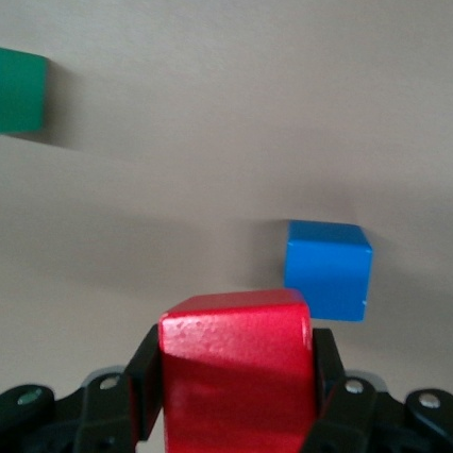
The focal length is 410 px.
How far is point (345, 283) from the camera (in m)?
0.243
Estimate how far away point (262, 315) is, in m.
0.141
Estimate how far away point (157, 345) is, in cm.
14.2
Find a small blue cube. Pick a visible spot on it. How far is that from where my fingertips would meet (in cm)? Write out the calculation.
Where the fingertips would meet: pixel (245, 349), depth ≈ 16.4 cm
Small blue cube: pixel (328, 266), depth ≈ 24.2 cm
Forward = object depth − fingertip depth = 24.2 − 16.4 = 7.8 cm
Right of the fingertips ≈ 4.3 cm
Down from the fingertips ≈ -2.0 cm
Total distance = √(forward² + right² + down²) = √(7.8² + 4.3² + (-2.0)²) = 9.1 cm
